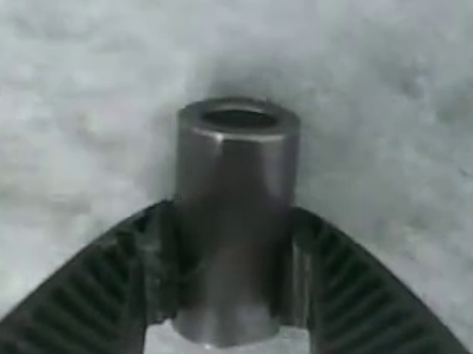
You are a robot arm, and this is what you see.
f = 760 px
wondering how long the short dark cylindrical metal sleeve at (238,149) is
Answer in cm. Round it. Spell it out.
four centimetres
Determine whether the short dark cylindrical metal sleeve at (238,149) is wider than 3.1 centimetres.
no
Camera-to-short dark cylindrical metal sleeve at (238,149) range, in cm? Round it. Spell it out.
eleven centimetres
